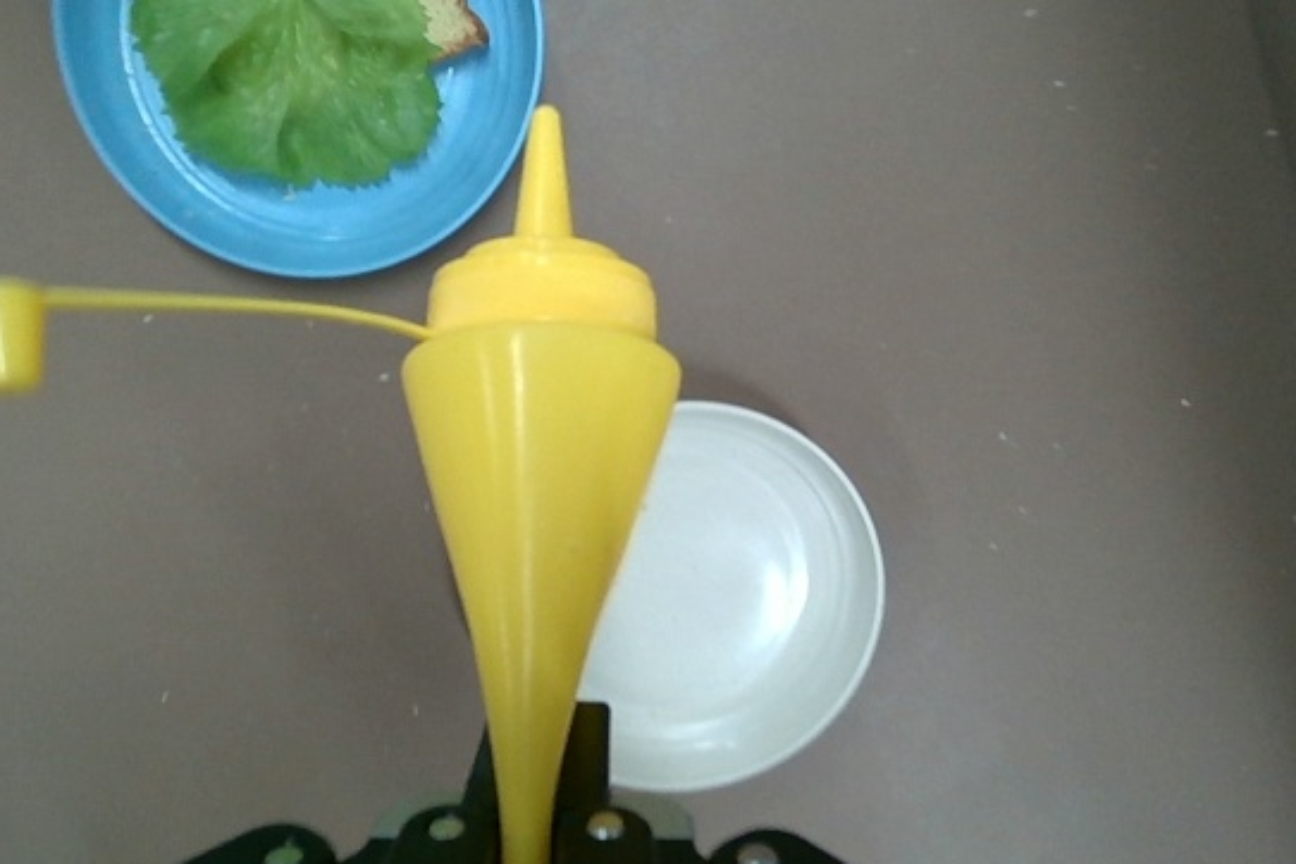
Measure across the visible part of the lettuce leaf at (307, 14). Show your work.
Real size ≈ 10.8 cm
Edge pixels: (130, 22), (423, 10)
Size in pixels = √((423 - 130)² + (22 - 10)²) = 293 px
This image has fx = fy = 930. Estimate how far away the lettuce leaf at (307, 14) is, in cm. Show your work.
Distance = focal length · real size / size in pixels = 930 · 10.8 / 293 = 34.3 cm
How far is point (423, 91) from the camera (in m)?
0.38
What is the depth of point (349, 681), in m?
0.46
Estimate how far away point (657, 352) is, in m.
0.14
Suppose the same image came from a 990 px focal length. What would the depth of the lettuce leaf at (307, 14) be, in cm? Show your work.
Distance = focal length · real size / size in pixels = 990 · 10.8 / 293 = 36.5 cm
